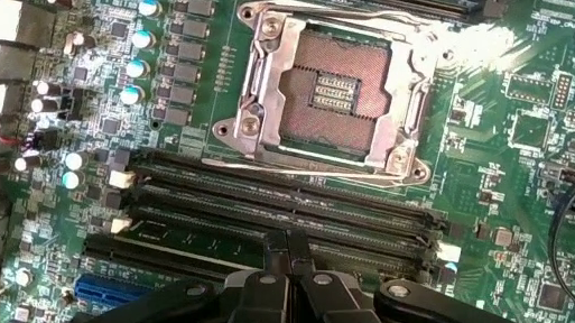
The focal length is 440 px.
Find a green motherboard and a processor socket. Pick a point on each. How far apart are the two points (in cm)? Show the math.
Green motherboard: pixel (519, 111), depth ≈ 20.0 cm
Processor socket: pixel (335, 95), depth ≈ 20.4 cm
Gap in the image plane ≈ 8.4 cm
Depth gap = 20.4 - 20.0 = 0.4 cm
Distance = √(gap in the image plane² + depth gap²) = √(8.4² + 0.4²) = 8.4 cm
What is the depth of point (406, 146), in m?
0.200
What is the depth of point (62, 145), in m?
0.214
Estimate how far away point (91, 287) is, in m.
0.206
